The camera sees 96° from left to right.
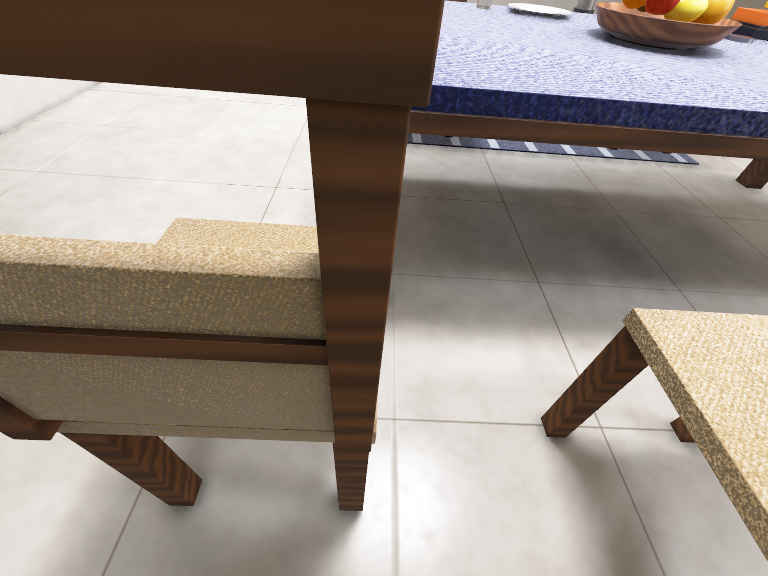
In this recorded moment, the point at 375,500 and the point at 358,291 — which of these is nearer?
the point at 358,291

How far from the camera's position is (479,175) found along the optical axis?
2.036 metres

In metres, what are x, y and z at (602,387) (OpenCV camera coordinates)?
(0.484, 0.220, 0.765)

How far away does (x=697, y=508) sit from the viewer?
86.7 centimetres

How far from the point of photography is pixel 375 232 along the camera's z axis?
0.197 metres

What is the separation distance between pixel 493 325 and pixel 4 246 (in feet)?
3.957

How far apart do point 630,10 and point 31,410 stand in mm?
2024

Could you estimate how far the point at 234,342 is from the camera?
282mm

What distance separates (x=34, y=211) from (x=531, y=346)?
2132mm

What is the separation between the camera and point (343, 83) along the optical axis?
0.456ft

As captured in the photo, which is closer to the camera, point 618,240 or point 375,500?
point 375,500

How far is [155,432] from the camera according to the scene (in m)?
0.472

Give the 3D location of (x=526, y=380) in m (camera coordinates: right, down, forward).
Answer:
(0.450, 0.292, 1.090)

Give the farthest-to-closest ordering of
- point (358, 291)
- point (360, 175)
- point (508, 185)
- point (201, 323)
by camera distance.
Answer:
point (508, 185), point (201, 323), point (358, 291), point (360, 175)

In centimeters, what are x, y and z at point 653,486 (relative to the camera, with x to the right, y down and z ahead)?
(69.9, 51.5, 89.6)

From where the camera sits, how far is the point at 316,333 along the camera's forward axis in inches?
11.14

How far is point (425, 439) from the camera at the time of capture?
94.0 centimetres

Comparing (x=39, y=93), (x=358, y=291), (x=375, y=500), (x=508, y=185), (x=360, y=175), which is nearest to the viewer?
(x=360, y=175)

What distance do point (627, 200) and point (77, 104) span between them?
357.0 centimetres

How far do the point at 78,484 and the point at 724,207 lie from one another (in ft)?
9.988

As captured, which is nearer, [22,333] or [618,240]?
[22,333]

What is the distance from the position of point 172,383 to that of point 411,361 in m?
0.834

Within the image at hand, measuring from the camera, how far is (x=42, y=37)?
129 millimetres
